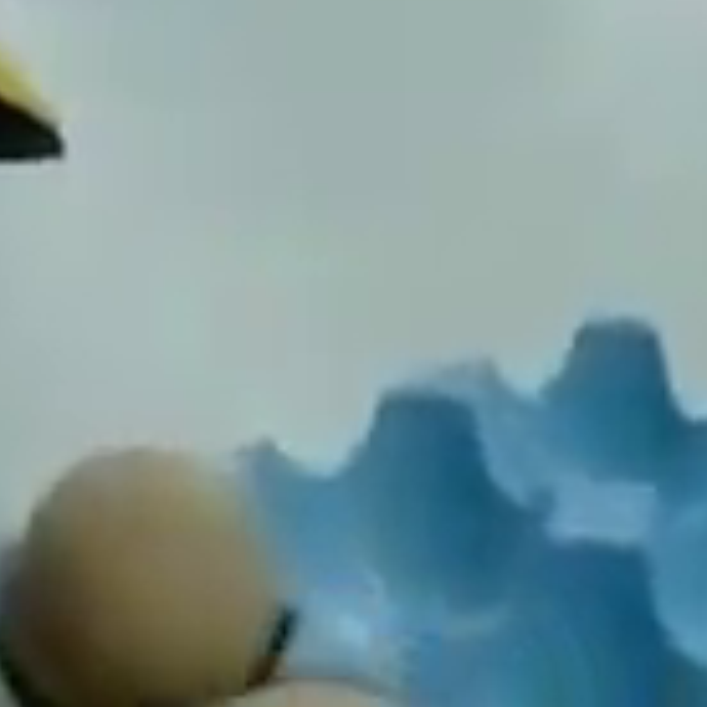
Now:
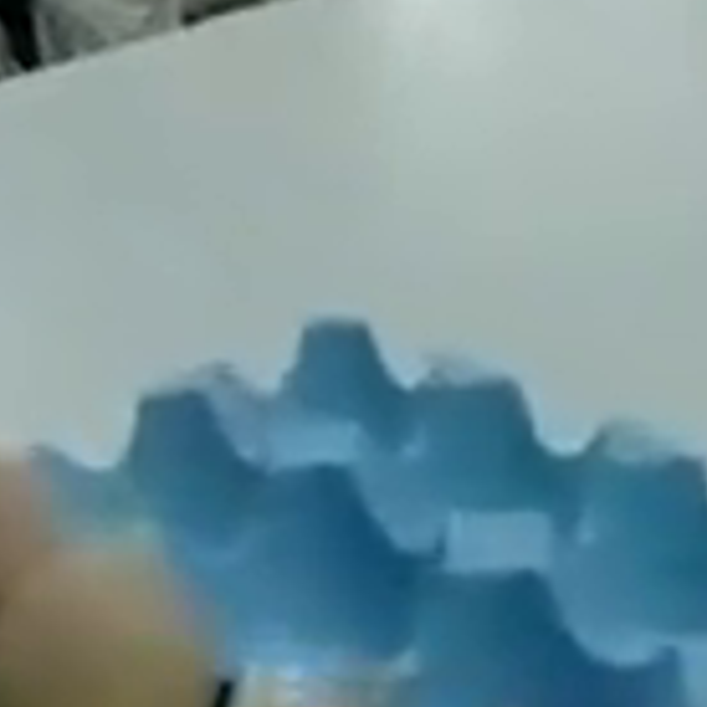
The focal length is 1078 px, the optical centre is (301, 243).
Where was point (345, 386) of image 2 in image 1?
[611, 405]
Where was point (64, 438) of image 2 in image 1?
[262, 394]
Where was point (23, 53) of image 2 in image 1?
out of view
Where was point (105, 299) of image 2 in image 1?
[323, 216]
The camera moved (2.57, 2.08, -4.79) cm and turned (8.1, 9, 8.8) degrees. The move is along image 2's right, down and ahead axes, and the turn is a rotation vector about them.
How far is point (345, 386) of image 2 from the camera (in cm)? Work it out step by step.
Match in image 1: (611, 405)
Lens distortion: too large to triangulate
Estimated depth ~ 26.1 cm
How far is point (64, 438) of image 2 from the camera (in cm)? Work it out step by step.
Match in image 1: (262, 394)
Lens distortion: too large to triangulate
Estimated depth ~ 28.7 cm
